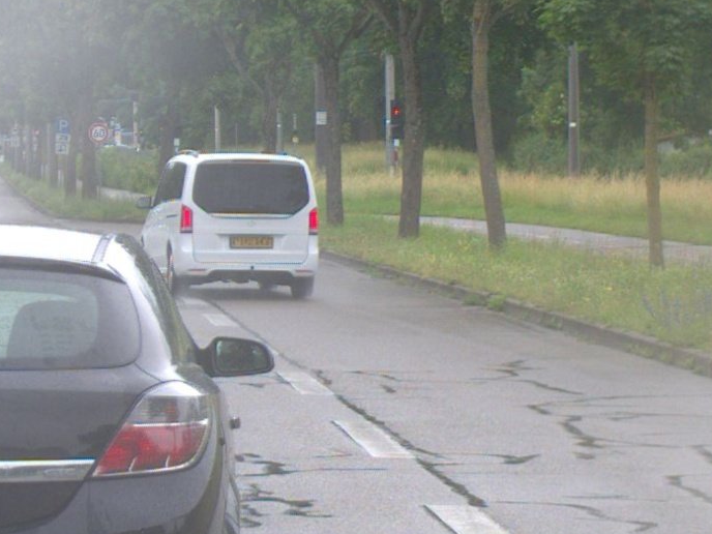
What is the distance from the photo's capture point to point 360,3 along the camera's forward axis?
7316 cm

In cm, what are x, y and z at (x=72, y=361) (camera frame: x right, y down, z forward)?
(-67, 22, 837)

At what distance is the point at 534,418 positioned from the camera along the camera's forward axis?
23.3 metres

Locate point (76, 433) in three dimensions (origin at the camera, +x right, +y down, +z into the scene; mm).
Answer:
(-662, 390, 8377)

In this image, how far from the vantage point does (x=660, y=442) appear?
2144 cm

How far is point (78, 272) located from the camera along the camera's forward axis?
27.8 feet

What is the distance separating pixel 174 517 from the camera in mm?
8326

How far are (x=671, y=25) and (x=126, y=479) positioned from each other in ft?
103

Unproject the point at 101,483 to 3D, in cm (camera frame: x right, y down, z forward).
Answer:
(-60, 51, 834)

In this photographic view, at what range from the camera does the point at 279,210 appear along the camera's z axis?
45.1m

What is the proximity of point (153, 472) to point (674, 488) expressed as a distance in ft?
33.3

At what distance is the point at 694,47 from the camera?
39.0m

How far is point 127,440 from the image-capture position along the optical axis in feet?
27.5

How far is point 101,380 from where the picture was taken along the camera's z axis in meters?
8.40
